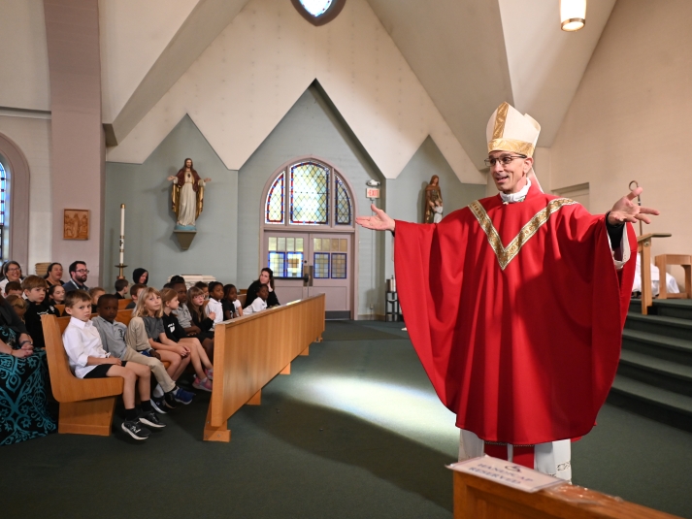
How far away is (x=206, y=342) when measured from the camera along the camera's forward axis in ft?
18.0

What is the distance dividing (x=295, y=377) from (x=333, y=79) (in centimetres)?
785

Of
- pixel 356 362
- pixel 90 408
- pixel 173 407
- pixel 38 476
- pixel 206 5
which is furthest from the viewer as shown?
pixel 206 5

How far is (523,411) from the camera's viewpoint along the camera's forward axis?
7.50 ft

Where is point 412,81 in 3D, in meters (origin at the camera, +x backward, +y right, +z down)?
(-12.57, 1.45, -3.87)

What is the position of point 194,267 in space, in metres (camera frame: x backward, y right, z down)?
(-11.13, -2.93, 0.15)

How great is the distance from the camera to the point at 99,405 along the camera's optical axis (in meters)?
3.81

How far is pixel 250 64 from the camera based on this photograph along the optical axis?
1151cm

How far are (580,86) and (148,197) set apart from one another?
8.27 m

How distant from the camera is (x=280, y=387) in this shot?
5467 mm

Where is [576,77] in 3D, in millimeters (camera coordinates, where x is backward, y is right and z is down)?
(-10493, 4146, -3278)

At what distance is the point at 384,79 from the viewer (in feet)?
40.7

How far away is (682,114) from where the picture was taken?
8.63 m

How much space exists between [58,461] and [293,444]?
137 cm

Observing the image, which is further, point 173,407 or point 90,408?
point 173,407

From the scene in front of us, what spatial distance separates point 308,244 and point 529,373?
33.6ft

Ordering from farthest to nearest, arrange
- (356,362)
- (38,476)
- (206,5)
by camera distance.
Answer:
(206,5) > (356,362) > (38,476)

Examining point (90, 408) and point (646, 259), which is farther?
point (646, 259)

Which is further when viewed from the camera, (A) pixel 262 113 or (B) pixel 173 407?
(A) pixel 262 113

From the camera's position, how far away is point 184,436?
3805 mm

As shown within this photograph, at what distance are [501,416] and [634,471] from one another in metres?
1.55

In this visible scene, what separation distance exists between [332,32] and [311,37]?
499 mm

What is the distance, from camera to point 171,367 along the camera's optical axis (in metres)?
4.65
